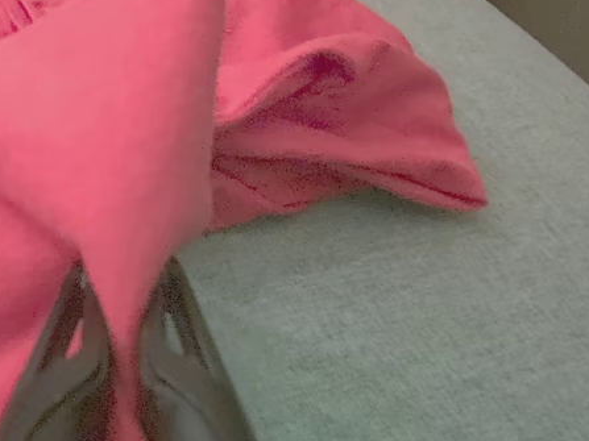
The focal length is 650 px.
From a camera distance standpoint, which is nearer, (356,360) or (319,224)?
(356,360)

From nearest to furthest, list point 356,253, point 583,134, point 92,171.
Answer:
point 92,171 < point 356,253 < point 583,134

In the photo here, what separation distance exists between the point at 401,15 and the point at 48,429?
1.039 feet

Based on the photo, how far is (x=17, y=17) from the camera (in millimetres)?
199

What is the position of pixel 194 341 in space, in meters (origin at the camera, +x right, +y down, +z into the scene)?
(-0.013, 0.016, 0.085)

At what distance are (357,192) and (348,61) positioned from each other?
0.183 feet

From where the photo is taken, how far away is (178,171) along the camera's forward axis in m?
0.097

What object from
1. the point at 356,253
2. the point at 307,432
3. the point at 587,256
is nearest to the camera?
the point at 307,432

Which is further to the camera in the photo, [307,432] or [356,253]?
[356,253]

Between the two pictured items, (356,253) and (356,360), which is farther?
(356,253)

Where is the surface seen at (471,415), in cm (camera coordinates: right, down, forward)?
(4.7, 5.4, 19.8)

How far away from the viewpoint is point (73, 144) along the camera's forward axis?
0.095 m

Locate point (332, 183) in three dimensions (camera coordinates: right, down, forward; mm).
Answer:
(12, -13, 230)

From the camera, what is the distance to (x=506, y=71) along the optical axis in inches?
12.81

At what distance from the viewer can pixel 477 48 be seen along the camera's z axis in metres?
0.337

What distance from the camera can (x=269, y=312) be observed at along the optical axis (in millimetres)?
203

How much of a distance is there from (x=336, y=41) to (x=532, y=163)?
113 millimetres

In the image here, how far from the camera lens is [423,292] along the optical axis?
0.727 ft

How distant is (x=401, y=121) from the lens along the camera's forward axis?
23.2cm

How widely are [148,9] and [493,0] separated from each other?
2.160ft

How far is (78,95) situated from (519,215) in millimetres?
192

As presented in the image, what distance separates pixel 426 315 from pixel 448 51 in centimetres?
16.0

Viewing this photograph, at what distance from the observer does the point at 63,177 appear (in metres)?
0.094
